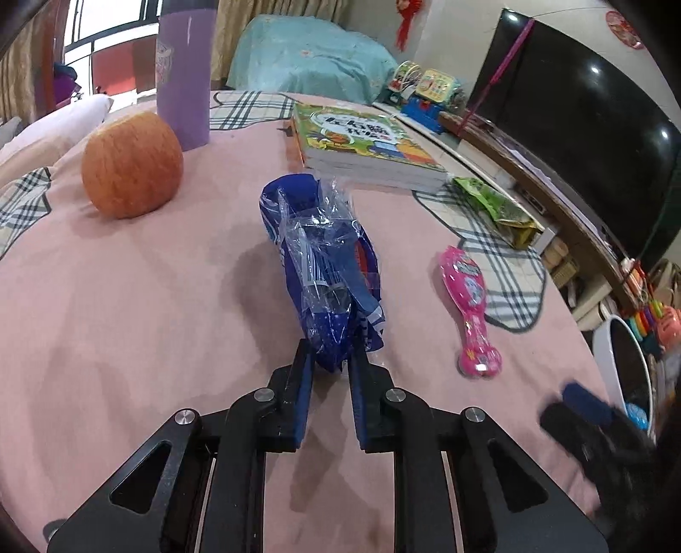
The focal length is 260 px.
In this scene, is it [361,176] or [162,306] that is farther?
[361,176]

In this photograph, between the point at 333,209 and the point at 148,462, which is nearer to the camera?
the point at 148,462

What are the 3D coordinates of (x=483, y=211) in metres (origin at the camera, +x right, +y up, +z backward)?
(0.180, 0.079, -0.257)

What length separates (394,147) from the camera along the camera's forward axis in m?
0.265

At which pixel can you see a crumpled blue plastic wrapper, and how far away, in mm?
(323, 251), 111 mm

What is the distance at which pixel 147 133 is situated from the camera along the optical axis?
135 mm

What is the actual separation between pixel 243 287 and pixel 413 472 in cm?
12.8

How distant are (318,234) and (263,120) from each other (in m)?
0.296

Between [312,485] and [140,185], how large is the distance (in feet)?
0.688

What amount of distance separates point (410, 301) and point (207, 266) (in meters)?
0.131

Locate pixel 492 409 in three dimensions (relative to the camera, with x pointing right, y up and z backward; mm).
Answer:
(103, -81, -127)

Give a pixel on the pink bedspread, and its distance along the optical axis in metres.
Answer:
(127, 319), 0.115 metres

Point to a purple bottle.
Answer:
(183, 72)

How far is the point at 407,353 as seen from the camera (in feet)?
0.467

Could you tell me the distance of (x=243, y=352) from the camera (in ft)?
0.407

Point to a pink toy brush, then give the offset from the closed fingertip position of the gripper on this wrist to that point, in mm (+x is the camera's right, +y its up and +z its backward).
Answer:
(473, 306), offset (102, 16, -32)

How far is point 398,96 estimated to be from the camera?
1.234m

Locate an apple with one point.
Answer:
(131, 163)

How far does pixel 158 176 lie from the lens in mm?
153

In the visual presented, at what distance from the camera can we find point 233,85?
1468mm

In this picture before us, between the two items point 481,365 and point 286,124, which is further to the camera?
point 286,124

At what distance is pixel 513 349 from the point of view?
0.159 metres
